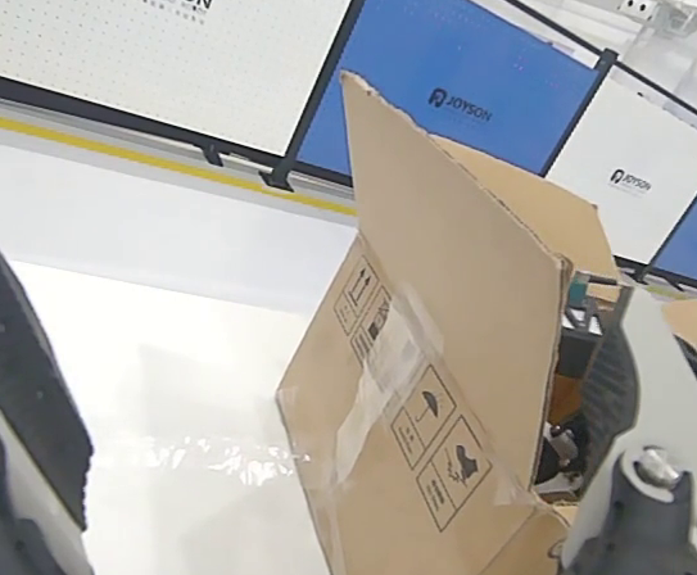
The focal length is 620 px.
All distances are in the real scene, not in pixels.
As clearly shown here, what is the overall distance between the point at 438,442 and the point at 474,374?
0.159 ft

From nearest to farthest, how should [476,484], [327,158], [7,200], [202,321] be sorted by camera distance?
[476,484] < [202,321] < [7,200] < [327,158]

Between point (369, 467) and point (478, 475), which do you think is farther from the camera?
point (369, 467)

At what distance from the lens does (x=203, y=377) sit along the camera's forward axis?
1.575 ft

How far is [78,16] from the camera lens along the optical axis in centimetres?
201.8

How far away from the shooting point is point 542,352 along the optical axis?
0.713 feet

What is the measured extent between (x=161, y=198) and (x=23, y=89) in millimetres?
644

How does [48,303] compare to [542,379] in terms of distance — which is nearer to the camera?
[542,379]

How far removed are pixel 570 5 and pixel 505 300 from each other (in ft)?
26.97

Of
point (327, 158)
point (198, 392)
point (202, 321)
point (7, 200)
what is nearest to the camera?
point (198, 392)

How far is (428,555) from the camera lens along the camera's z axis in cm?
30.3

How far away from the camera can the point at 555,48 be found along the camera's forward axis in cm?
286.2

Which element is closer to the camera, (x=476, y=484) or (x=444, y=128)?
(x=476, y=484)

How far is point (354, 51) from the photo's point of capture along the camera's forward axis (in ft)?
8.26

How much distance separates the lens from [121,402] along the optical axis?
0.42m

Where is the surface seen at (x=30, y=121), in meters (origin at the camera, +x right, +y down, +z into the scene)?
(-1.148, -0.600, 2.115)

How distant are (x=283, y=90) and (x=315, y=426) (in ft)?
7.49

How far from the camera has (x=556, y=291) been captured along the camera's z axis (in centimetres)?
19.9

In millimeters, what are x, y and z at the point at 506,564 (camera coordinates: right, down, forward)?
(67, 118, 267)

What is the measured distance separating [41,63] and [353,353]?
2.15 m

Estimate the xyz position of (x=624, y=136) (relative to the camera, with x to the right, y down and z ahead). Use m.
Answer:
(1.483, -0.811, 3.317)

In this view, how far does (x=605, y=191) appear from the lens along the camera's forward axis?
11.536 feet

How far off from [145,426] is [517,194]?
37.7cm
